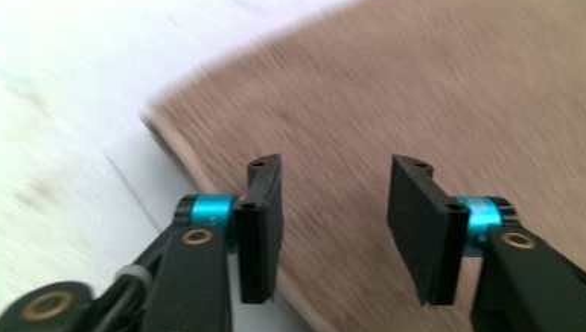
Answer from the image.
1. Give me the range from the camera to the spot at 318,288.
About 4.3 in from the camera.
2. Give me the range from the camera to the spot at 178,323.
About 1.9 in from the camera.
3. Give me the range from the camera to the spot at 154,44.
About 7.6 in from the camera.
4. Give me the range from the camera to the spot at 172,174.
About 5.7 in from the camera.
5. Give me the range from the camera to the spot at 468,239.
About 3.0 in from the camera.
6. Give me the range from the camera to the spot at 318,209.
About 5.2 in from the camera.
